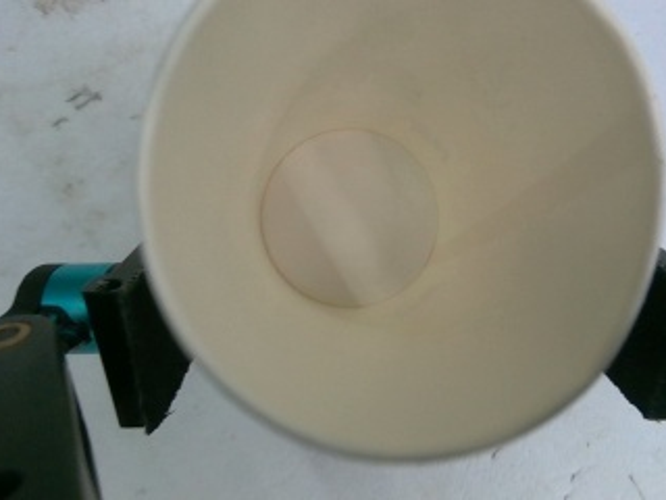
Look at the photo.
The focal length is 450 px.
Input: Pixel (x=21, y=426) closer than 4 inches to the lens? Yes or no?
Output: yes
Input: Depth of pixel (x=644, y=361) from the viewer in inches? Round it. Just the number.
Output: 3
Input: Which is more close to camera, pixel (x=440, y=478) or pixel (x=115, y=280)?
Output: pixel (x=115, y=280)
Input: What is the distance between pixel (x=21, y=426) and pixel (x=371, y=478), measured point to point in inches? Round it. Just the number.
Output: 4
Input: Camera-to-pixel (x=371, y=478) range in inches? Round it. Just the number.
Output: 5
